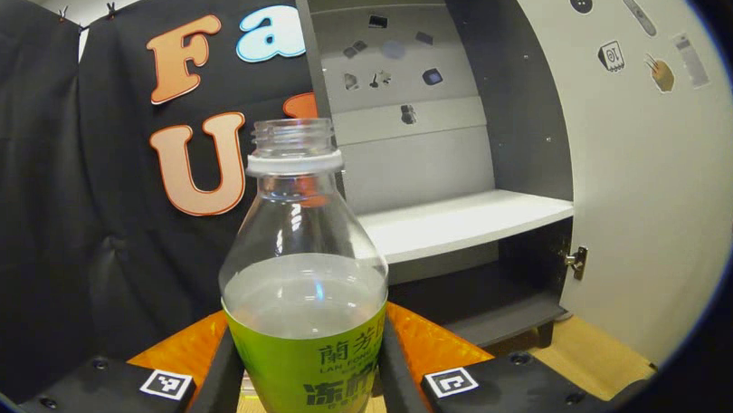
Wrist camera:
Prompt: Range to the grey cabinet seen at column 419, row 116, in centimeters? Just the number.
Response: 57.5

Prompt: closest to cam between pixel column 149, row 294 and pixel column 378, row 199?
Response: pixel column 378, row 199

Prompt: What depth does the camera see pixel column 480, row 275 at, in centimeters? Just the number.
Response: 59.7

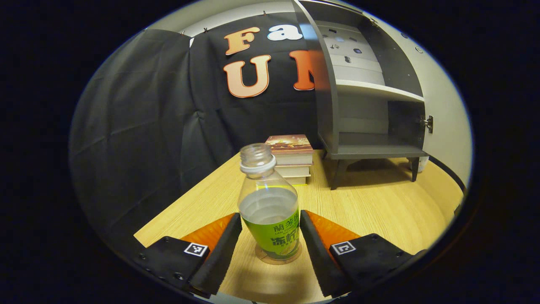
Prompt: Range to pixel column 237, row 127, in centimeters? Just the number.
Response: 85.2

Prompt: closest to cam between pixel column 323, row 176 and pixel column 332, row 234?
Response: pixel column 332, row 234

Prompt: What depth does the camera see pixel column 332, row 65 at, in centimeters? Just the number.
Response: 23.5

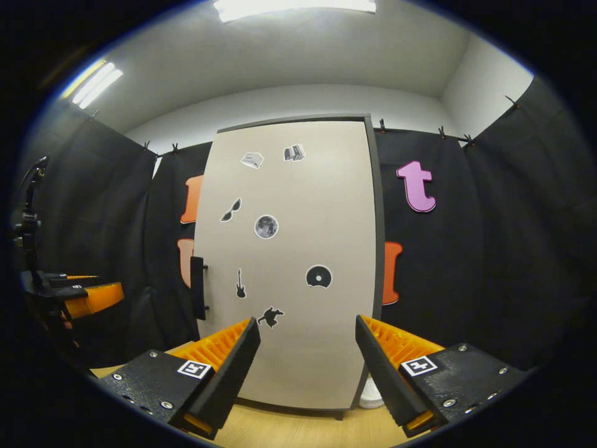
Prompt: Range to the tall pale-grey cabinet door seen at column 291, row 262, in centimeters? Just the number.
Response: 35.5

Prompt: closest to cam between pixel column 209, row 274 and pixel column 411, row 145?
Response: pixel column 209, row 274

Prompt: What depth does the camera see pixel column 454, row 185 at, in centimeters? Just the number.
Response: 81.5

